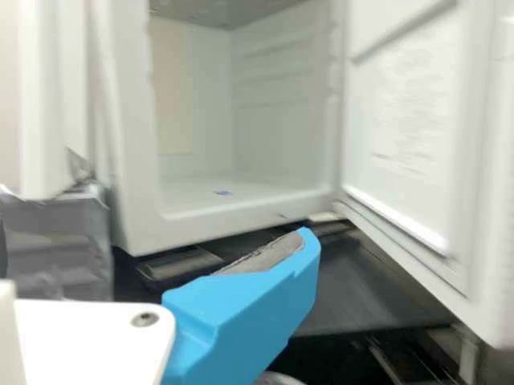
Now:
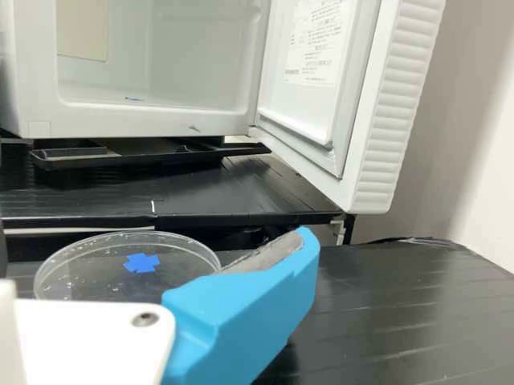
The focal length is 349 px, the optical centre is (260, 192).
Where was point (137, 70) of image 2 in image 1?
[221, 155]
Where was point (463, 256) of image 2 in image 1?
out of view
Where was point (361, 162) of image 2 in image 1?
[498, 285]
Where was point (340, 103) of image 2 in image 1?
[456, 210]
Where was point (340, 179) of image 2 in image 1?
[468, 298]
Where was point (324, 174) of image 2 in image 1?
[445, 285]
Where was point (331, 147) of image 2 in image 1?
[450, 257]
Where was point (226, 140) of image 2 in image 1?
[311, 218]
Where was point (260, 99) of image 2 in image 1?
[344, 176]
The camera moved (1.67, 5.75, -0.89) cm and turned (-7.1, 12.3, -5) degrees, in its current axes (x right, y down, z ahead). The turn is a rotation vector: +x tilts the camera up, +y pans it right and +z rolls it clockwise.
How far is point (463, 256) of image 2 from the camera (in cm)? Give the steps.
Same point in image 1: out of view, so can't triangulate
Depth by eye ≈ 28.1 cm
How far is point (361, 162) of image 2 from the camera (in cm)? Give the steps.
Same point in image 1: (498, 285)
Lens distortion: small
With the camera's turn undone = (498, 285) rotated by (7.1, -12.3, 5) degrees = (391, 247)
Parallax in y = 247 - 162 = 85 px
Pixels from centre = 247 - 192 = 55 px
Depth = (focal length × move down - pixels from centre × move ahead) / parallax = (349 × 5.75 - 55 × (-0.89)) / 85 = (2006.75 - (-48.95)) / 85 = 2055.7 / 85 = 24.2 cm
